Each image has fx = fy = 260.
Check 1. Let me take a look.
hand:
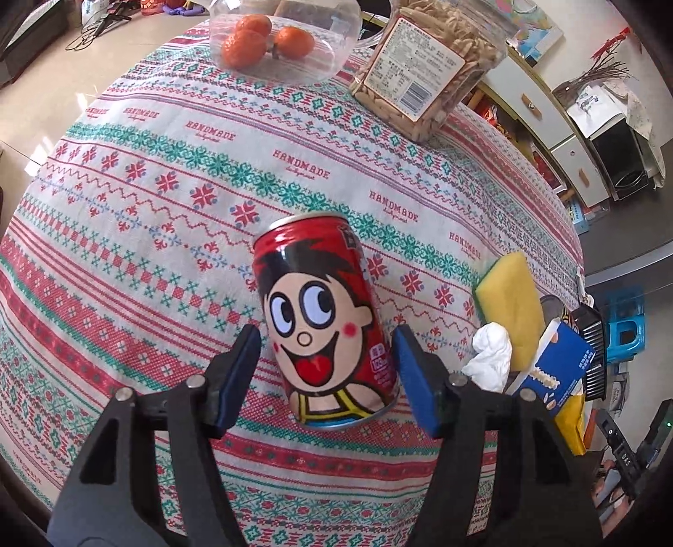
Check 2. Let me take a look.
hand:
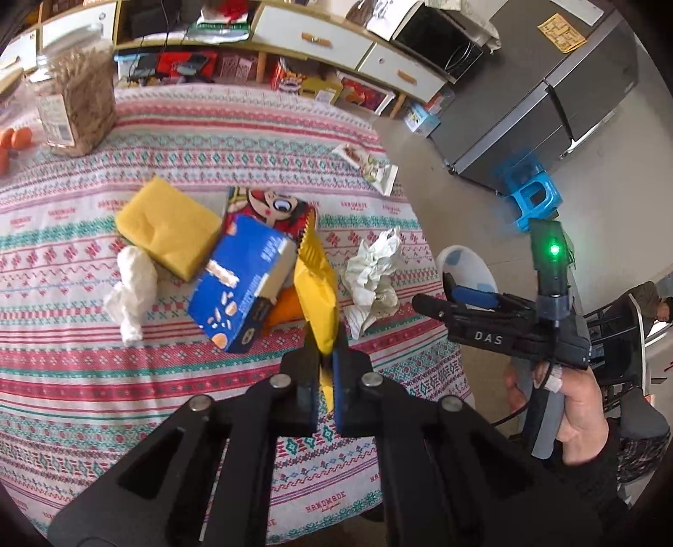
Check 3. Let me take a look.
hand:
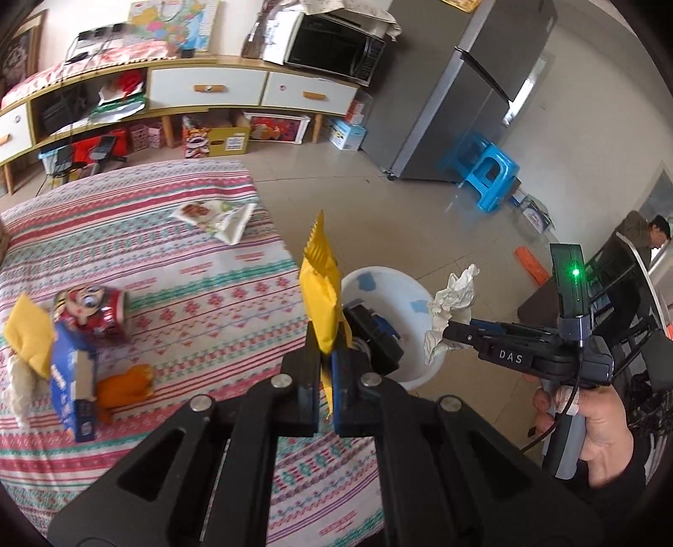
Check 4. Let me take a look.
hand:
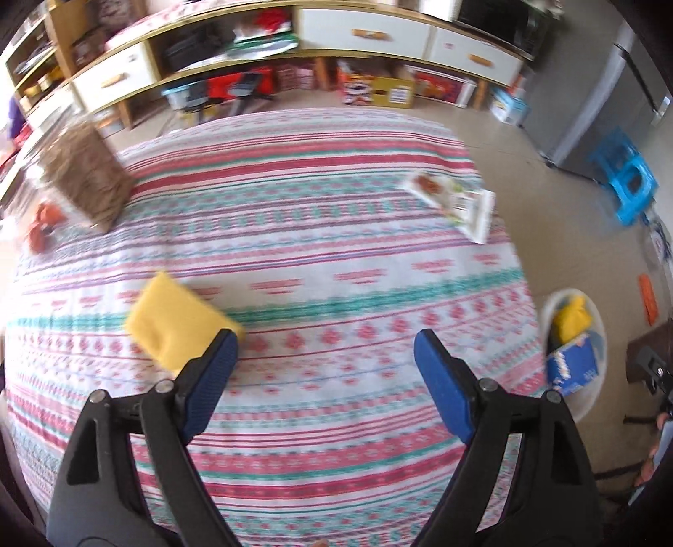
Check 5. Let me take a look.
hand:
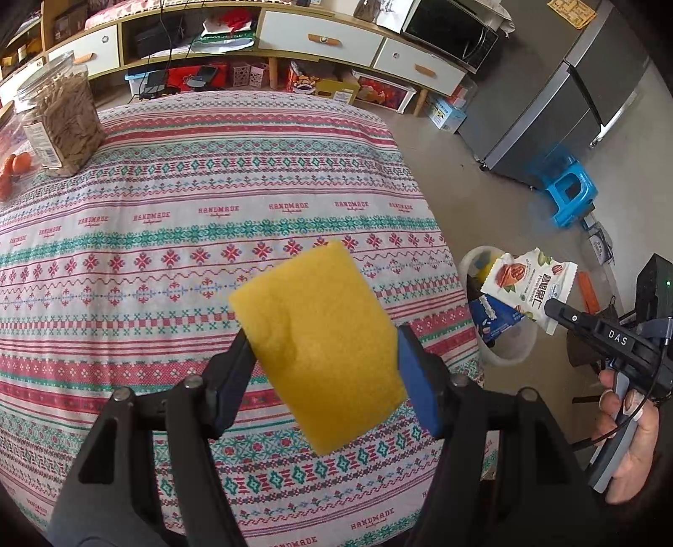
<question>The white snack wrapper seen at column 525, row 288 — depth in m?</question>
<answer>Approximately 0.20 metres</answer>
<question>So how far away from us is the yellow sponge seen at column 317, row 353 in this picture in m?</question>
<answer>Approximately 0.10 metres</answer>
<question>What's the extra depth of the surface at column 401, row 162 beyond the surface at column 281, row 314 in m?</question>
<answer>Approximately 0.25 metres</answer>
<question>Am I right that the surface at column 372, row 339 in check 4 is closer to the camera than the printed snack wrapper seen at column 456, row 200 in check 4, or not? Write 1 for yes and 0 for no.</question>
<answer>1</answer>
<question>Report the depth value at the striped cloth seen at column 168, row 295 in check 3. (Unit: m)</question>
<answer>Approximately 0.24 metres</answer>
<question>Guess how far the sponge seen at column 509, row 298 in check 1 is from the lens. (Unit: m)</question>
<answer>Approximately 0.15 metres</answer>
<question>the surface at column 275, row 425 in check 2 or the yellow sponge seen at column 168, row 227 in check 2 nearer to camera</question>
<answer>The surface at column 275, row 425 in check 2</answer>
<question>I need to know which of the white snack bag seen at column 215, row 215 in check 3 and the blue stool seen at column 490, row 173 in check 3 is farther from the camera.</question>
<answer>The blue stool</answer>
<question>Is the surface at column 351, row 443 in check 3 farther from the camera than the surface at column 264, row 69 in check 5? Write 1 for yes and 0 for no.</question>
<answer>0</answer>
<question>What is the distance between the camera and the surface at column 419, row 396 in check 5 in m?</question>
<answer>Approximately 0.08 metres</answer>
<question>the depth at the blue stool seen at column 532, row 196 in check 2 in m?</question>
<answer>Approximately 1.60 metres</answer>
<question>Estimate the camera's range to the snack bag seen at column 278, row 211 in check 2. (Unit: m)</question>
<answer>Approximately 0.22 metres</answer>
